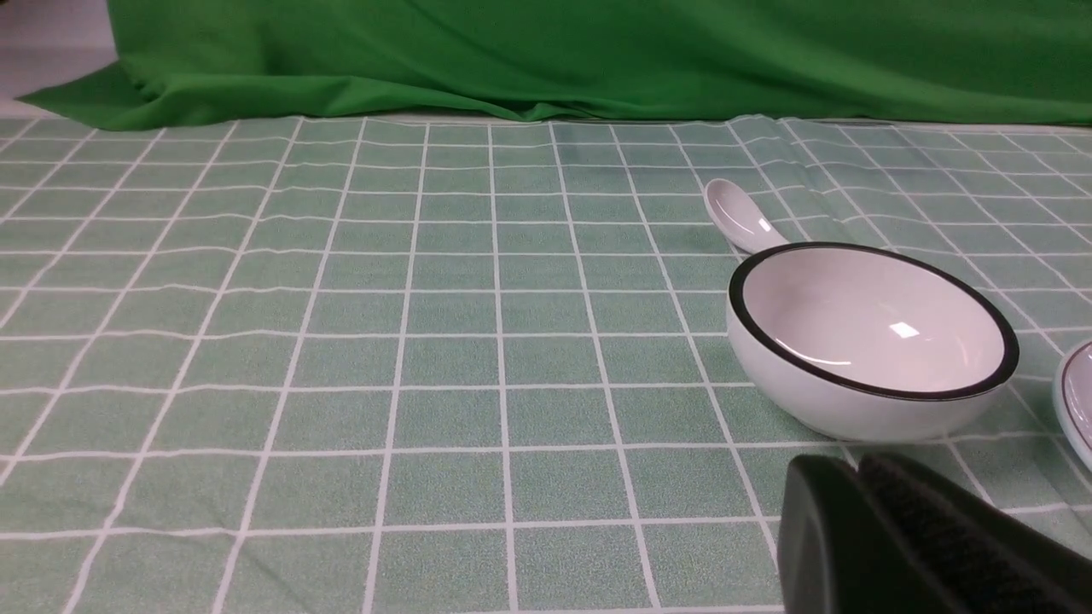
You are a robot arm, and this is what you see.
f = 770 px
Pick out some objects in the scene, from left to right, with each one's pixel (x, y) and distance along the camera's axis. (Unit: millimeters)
green cloth: [182, 62], 616 mm
white spoon: [730, 208], 474 mm
white bowl: [853, 342], 360 mm

